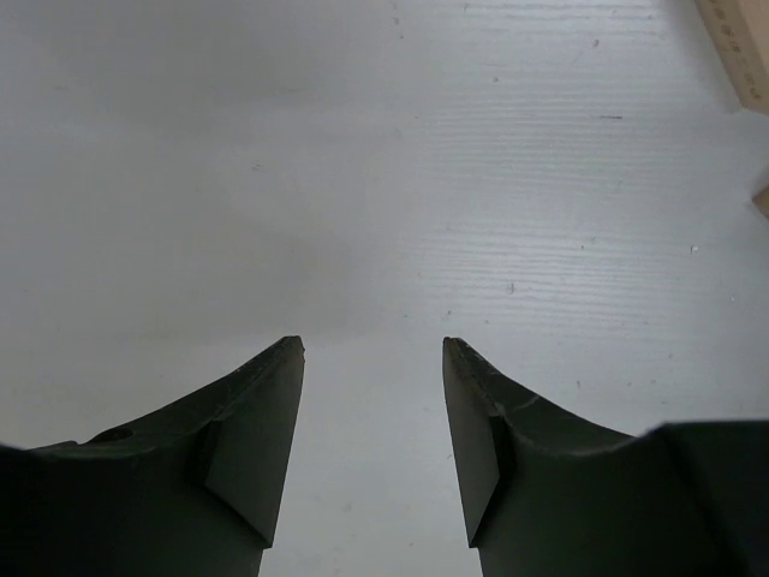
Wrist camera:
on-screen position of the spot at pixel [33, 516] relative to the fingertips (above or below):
below
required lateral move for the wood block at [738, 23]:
right
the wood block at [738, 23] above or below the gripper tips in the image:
above
